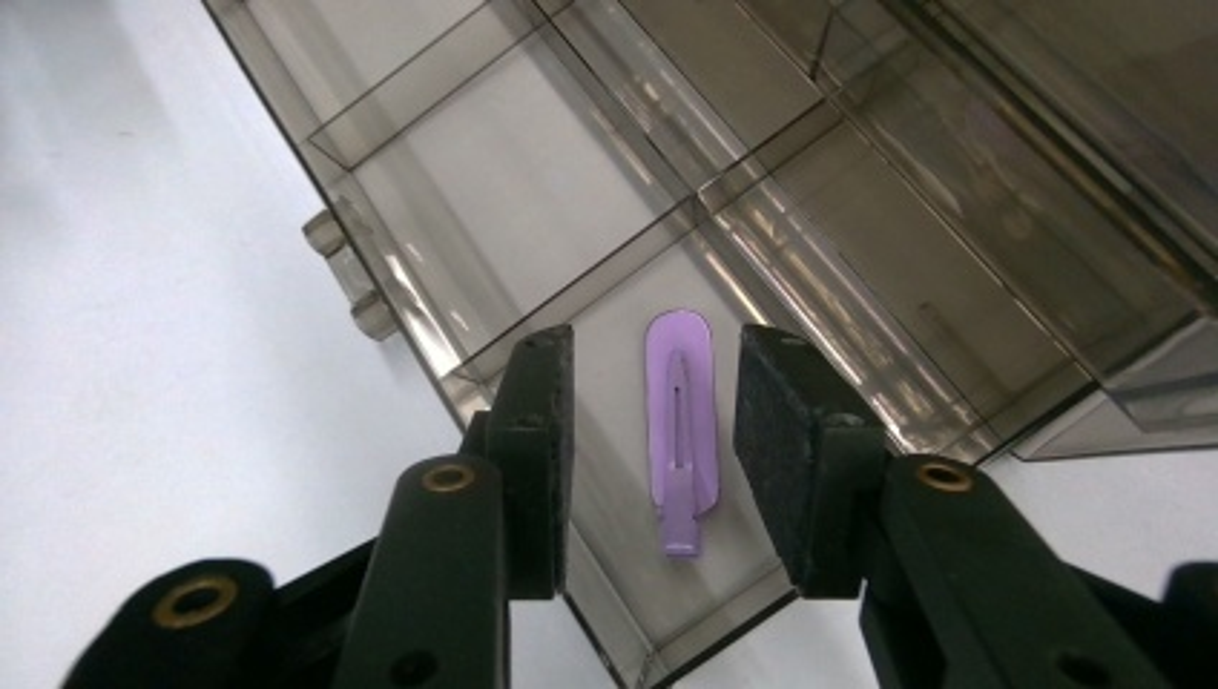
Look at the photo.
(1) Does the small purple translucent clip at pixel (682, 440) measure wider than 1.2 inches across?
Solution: No
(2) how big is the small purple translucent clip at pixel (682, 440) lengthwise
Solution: Approximately 2 inches
